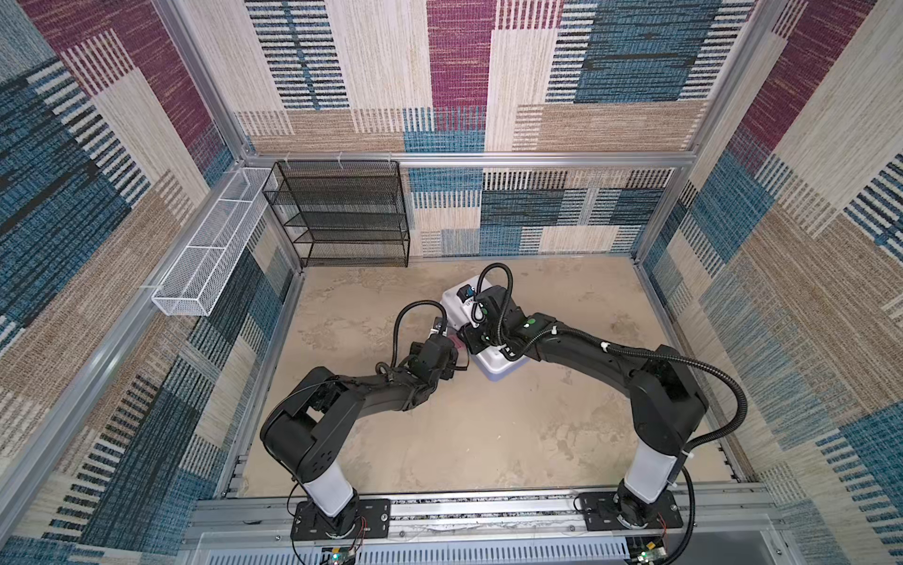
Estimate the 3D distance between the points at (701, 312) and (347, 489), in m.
0.973
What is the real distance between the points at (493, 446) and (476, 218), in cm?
68.0
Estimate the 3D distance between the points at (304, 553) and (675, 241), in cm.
123.6
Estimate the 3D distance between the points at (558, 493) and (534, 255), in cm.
76.1
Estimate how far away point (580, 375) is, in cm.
96.2
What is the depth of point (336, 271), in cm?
122.0
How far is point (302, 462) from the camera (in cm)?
45.0
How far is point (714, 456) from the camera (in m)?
0.838
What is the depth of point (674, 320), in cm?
109.0
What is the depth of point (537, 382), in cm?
95.3
